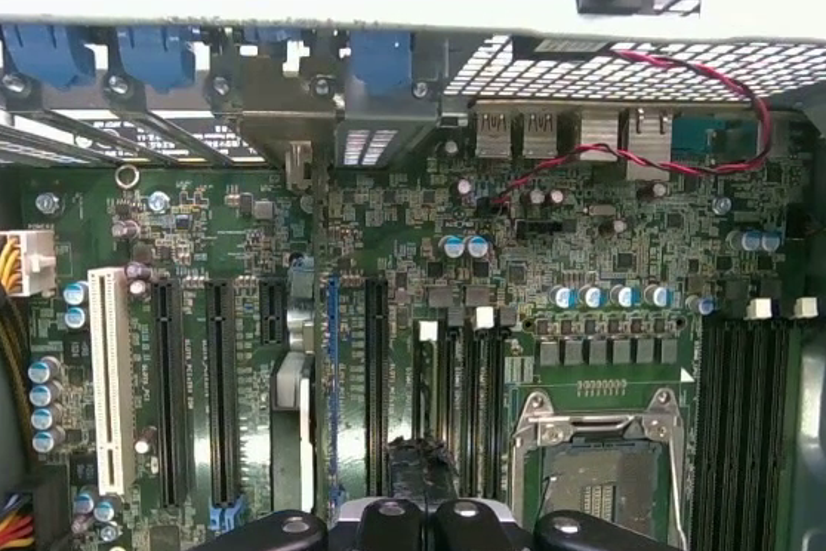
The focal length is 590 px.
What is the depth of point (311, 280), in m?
0.169
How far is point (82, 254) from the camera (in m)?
0.223
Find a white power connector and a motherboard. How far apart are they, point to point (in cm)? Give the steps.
White power connector: pixel (37, 243), depth ≈ 20.8 cm
Motherboard: pixel (247, 339), depth ≈ 23.1 cm
Difference in the image plane ≈ 8.0 cm
Depth difference = 23.1 - 20.8 = 2.3 cm
Straight-line distance = √(difference in the image plane² + depth difference²) = √(8.0² + 2.3²) = 8.3 cm
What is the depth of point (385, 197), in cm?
23.0
